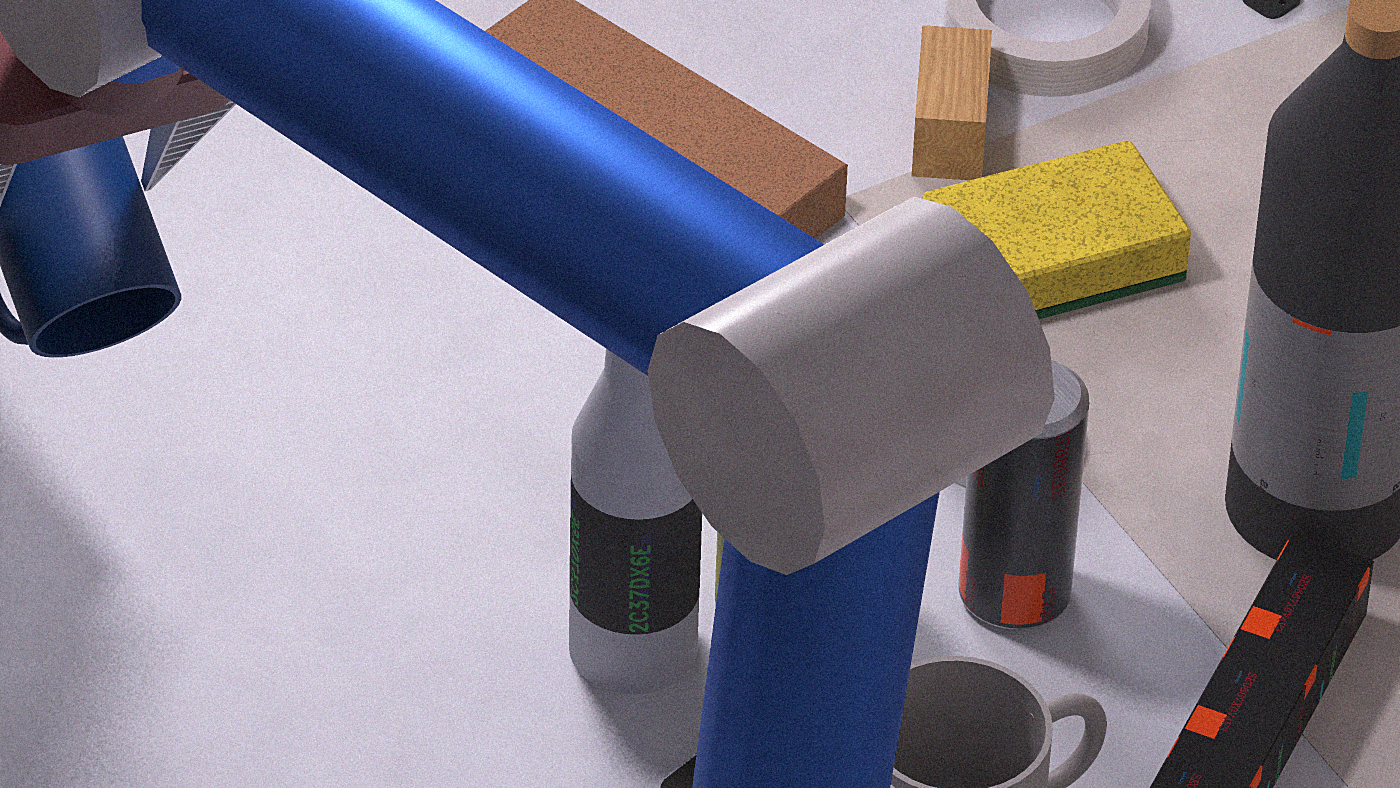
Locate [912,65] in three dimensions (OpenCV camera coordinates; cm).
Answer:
(10.9, -16.8, 320.0)

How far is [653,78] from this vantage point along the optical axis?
10.280ft

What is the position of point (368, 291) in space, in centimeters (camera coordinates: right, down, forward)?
(-16.3, -5.0, 307.0)

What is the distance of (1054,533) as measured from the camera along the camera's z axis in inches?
113.04

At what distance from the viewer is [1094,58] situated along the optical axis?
3.17 m

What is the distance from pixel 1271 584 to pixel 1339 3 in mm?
465

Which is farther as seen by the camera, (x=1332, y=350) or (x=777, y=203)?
(x=777, y=203)

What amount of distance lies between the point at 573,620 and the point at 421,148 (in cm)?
49.2

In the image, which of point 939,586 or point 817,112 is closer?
point 939,586

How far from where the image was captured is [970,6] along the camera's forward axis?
3197mm

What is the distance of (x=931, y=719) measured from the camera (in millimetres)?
2810

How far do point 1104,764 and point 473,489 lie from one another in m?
0.34

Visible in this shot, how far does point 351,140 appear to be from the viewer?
8.055 feet

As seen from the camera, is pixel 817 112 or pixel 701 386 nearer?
pixel 701 386

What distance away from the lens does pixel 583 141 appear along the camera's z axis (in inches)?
94.40

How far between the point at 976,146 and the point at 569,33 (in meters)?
0.22

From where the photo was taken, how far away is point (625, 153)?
2391 millimetres
